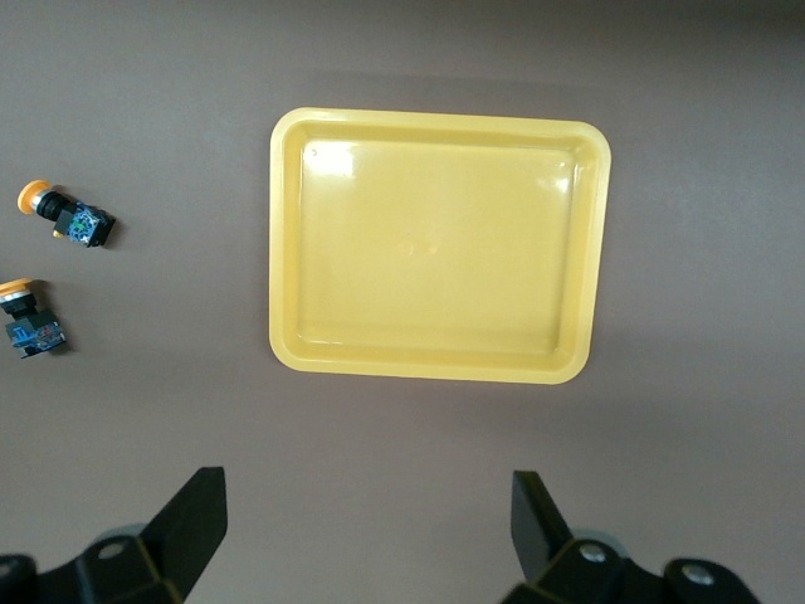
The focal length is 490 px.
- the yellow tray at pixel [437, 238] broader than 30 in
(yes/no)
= No.
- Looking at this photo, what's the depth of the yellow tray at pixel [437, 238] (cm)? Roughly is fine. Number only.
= 52
